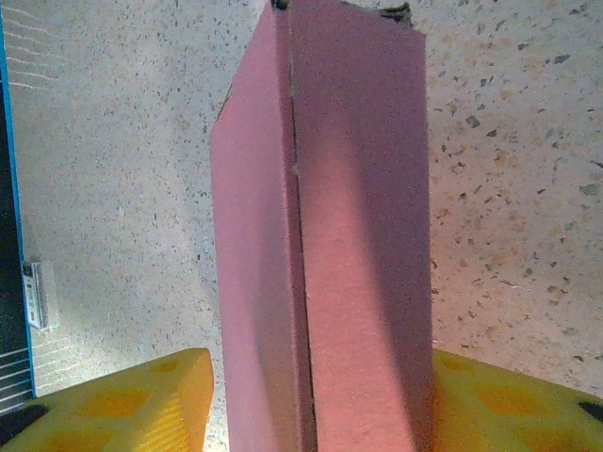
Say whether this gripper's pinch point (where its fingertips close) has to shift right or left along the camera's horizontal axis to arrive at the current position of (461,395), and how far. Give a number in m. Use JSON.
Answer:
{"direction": "right", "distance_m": 0.027}

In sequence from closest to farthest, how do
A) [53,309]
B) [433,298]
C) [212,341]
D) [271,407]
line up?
[271,407] → [433,298] → [212,341] → [53,309]

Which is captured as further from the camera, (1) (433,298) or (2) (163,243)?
(2) (163,243)

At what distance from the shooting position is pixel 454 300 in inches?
5.27

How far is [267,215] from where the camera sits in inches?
2.78

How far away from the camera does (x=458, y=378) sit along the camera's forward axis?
0.072 m

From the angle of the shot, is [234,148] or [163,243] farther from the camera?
[163,243]

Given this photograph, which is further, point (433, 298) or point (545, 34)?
point (433, 298)

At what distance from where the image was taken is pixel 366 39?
60 mm

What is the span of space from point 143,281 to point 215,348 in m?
0.097

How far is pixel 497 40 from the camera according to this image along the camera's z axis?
0.117 meters

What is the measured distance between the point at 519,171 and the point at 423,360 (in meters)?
0.079

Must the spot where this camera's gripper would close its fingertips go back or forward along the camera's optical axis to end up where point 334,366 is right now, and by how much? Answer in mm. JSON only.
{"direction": "back", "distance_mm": 29}

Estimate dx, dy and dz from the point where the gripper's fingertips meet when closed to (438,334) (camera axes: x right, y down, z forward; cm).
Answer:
(5.0, 0.5, 4.6)

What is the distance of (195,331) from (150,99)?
0.166 m

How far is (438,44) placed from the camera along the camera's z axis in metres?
0.129

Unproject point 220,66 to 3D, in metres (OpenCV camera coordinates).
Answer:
(-0.047, -0.093, 0.208)

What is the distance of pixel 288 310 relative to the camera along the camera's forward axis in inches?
2.46

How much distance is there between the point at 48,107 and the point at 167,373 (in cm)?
44.9

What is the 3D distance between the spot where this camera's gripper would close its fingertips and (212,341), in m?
0.160

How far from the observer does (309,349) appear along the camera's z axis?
63mm

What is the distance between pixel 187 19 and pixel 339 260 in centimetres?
22.3

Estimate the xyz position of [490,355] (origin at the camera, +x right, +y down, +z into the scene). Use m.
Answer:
(0.065, 0.044, 0.127)

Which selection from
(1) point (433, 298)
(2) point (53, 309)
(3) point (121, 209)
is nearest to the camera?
(1) point (433, 298)

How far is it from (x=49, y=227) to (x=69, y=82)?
0.595 ft

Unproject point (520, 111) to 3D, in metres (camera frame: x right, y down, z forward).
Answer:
(0.068, -0.037, 0.115)

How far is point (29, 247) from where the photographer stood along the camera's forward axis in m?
0.506
